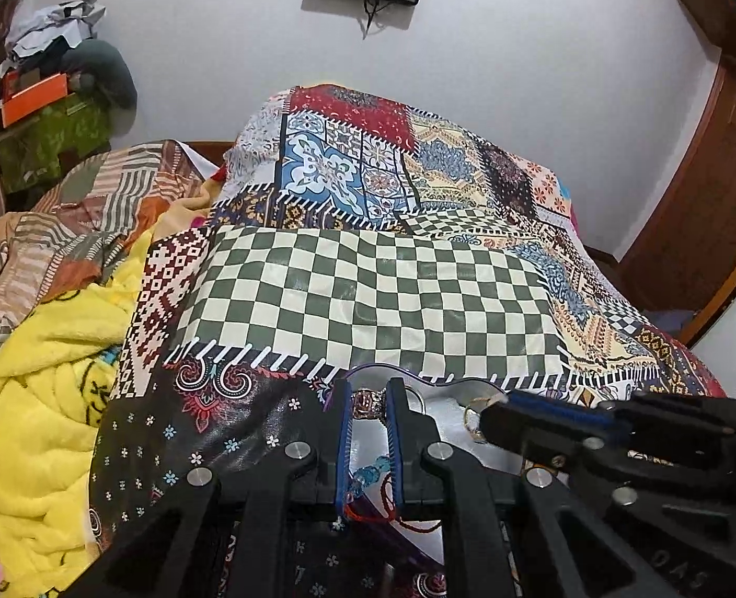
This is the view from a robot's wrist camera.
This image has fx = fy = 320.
Question: Which is farther out, the surface at (622, 184) or the surface at (403, 438)?
Answer: The surface at (622, 184)

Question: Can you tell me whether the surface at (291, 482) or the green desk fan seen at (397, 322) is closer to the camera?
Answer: Green desk fan not found

Question: Distance of the surface at (389, 544) from the lens in cm?
Answer: About 9.7 cm

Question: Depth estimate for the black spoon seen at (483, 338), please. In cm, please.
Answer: No black spoon visible

